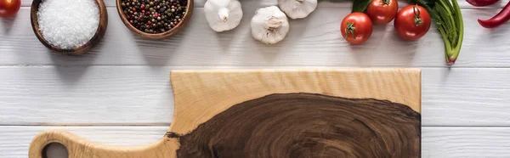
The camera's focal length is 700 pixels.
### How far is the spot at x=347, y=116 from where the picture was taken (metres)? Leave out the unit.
0.777

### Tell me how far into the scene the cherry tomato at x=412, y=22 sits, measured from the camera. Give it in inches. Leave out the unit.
30.4

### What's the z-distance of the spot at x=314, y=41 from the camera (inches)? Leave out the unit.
31.8

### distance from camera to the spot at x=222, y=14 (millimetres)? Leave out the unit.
770

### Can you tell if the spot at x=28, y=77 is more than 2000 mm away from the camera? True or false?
false

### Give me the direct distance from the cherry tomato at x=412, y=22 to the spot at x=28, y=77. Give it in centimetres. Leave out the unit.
44.3

